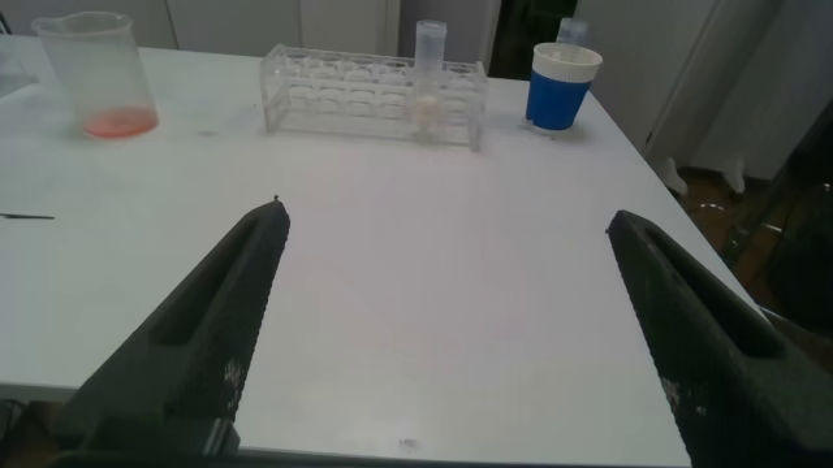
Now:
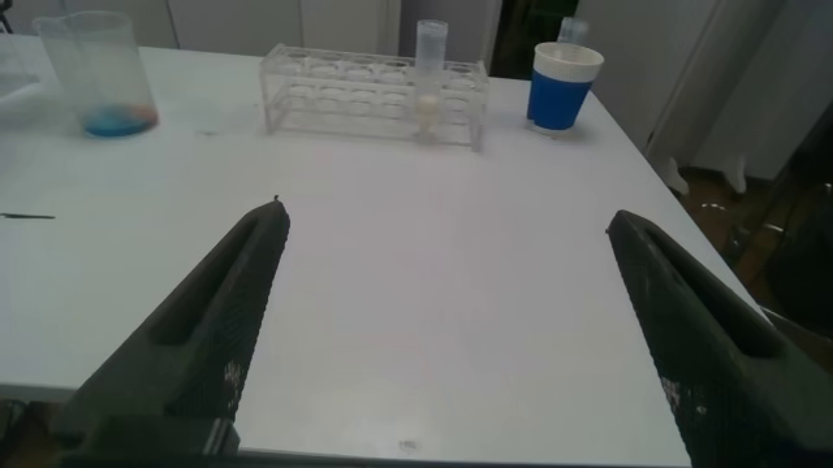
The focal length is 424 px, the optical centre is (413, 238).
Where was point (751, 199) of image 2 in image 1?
[750, 199]
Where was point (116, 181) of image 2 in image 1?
[116, 181]
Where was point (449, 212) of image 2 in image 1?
[448, 212]
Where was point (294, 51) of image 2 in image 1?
[293, 51]
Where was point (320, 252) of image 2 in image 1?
[320, 253]
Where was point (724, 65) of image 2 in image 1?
[722, 66]
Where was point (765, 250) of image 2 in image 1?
[764, 250]
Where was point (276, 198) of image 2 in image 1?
[276, 198]
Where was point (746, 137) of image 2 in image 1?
[745, 137]
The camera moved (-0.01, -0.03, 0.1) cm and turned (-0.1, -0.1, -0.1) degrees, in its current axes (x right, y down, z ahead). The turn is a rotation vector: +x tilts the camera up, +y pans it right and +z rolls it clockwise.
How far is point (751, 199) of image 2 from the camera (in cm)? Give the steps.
In image 1: (750, 199)
Lens distortion: small
Corrected for the turn = (750, 199) rotated by (0.1, 0.1, 0.1) degrees = (751, 199)
Parallax in x = 751 - 751 = 0 px, too small to triangulate
Depth ≈ 174.0 cm
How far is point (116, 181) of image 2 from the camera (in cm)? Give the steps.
In image 1: (116, 181)
Lens distortion: small
Corrected for the turn = (116, 181) rotated by (0.1, 0.1, 0.1) degrees = (117, 180)
Parallax in x = 117 - 116 = 1 px, too small to triangulate
Depth ≈ 37.9 cm
